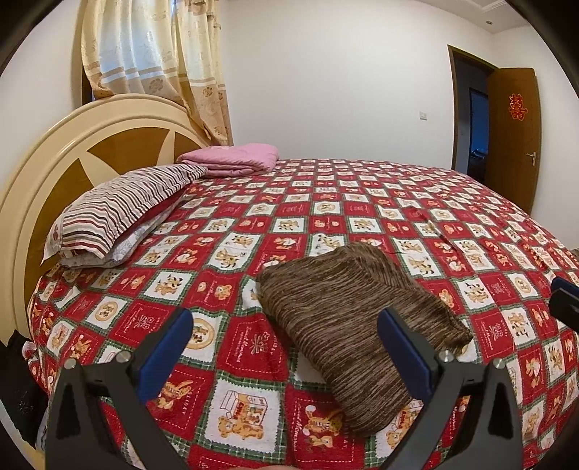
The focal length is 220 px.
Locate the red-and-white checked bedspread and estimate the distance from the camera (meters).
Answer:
(253, 224), 0.552 meters

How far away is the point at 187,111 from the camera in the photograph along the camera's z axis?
112.7 centimetres

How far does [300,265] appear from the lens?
0.32 m

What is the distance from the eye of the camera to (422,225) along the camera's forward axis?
20.03 inches

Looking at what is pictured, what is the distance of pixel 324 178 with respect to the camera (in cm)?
92.6

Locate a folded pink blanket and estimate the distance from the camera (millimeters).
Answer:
[231, 159], 1046 millimeters

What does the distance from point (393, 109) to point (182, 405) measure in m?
2.49

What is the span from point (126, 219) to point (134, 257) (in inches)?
3.65

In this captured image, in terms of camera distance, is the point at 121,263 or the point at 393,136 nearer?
the point at 121,263

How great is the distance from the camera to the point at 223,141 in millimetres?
1512

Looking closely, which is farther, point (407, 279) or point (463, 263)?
point (463, 263)

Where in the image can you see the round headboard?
(46, 173)

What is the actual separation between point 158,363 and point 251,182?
3.019 feet

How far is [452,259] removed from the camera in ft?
1.19

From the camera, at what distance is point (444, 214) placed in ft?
1.79

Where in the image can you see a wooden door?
(514, 133)

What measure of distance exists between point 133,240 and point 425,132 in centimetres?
258.9

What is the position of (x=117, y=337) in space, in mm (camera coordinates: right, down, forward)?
(-244, 136, 238)

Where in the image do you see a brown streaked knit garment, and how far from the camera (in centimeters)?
(347, 317), 23.5 centimeters

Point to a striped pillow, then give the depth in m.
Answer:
(119, 213), 0.391 m

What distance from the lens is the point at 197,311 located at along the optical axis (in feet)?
0.97

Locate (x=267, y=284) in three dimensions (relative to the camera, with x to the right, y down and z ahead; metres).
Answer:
(-0.021, 0.053, 0.300)

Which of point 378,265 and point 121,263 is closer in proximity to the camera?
point 378,265
